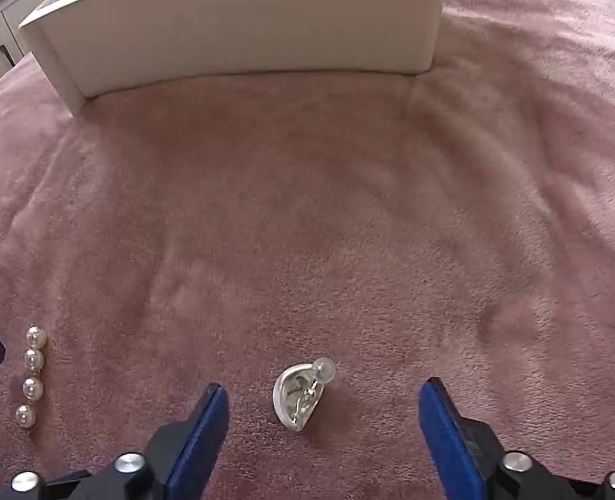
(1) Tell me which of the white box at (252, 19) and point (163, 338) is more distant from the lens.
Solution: white box at (252, 19)
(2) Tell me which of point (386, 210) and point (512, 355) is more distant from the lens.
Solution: point (386, 210)
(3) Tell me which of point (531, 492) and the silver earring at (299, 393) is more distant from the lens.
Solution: silver earring at (299, 393)
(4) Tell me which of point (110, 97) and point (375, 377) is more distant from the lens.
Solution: point (110, 97)
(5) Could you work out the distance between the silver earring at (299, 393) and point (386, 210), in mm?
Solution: 92
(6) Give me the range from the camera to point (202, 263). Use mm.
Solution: 172
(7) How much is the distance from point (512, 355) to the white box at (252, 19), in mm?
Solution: 234
